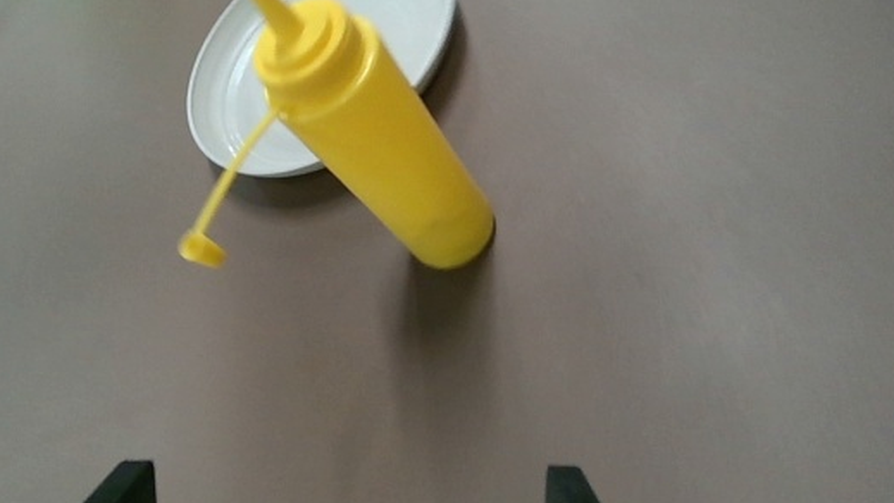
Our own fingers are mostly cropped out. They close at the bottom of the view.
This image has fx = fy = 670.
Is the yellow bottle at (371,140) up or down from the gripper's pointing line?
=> up
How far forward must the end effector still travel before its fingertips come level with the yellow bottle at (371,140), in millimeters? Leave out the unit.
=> 81
